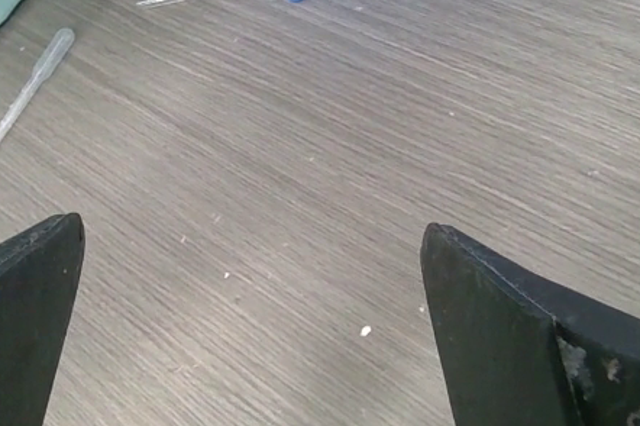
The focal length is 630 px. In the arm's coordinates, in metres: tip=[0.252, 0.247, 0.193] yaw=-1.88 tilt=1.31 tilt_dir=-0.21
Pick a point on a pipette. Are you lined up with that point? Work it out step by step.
Pipette: at (54, 54)
Spot straight below the gripper: (379, 337)
Gap right in the picture ≈ -0.208 m
Gap up in the picture ≈ 0.196 m
Picture right, in the arm's axes = (cos(yaw), sin(yaw)) = (cos(-1.88), sin(-1.88)) = (-0.304, -0.953)
Picture up, in the arm's axes = (-sin(yaw), cos(yaw)) = (0.953, -0.304)
Move = gap right * picture right + gap up * picture up = -0.208 * (-0.304, -0.953) + 0.196 * (0.953, -0.304) = (0.250, 0.139) m
Goal = tip + move = (0.252, 0.247) + (0.250, 0.139) = (0.502, 0.386) m
Length of the move = sqrt(0.250^2 + 0.139^2) = 0.286 m
Lined up (within 0.02 m)? 0.286 >= 0.02, so no
